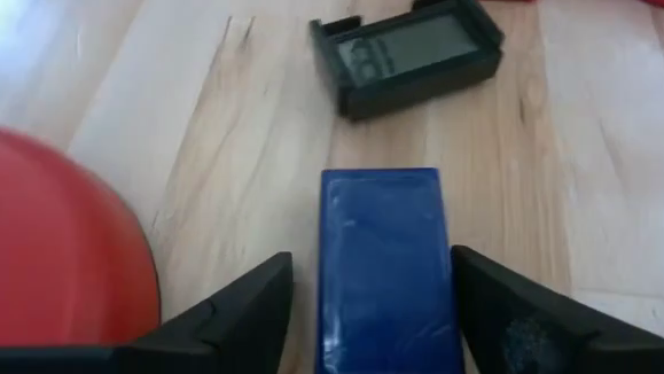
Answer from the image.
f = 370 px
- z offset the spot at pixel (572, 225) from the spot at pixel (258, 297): 3 centimetres.
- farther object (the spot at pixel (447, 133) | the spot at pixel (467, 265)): The spot at pixel (447, 133).
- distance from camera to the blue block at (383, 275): 8 centimetres.
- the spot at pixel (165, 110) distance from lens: 13 centimetres.
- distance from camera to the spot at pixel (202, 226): 11 centimetres.
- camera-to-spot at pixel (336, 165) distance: 11 centimetres.
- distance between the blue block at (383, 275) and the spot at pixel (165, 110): 9 centimetres.
